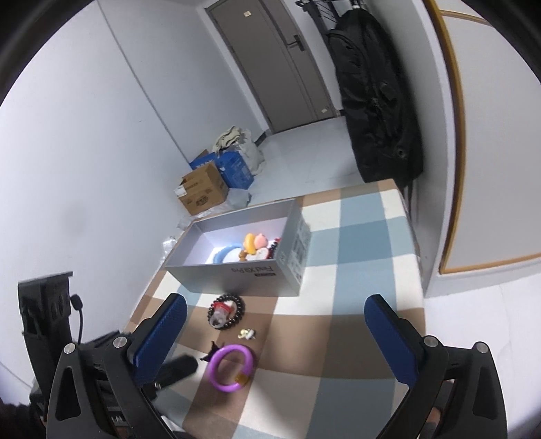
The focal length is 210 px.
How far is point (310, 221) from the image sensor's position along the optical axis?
0.311 metres

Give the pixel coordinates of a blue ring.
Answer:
(222, 253)

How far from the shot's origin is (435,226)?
1.212ft

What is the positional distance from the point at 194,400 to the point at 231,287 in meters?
0.147

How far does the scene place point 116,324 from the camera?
31.11 inches

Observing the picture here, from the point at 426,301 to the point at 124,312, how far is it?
1325 mm

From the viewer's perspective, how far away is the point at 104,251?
827 mm

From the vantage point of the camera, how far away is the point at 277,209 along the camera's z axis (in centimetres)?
27.1

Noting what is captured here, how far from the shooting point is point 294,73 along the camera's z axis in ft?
6.497

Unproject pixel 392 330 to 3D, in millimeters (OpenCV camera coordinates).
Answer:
(50, 45, 68)

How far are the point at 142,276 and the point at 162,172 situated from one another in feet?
2.144

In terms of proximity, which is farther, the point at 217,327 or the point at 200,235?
the point at 200,235

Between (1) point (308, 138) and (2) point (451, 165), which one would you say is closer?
(2) point (451, 165)

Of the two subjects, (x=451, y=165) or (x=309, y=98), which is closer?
(x=451, y=165)

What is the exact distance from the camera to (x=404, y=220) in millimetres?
225

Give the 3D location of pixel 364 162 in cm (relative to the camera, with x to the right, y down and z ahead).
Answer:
(22.5, -14.1, 46.5)

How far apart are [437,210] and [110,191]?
1.325 metres

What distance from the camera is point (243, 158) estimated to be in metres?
1.574

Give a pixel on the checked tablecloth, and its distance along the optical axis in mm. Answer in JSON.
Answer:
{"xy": [357, 270], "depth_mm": 208}
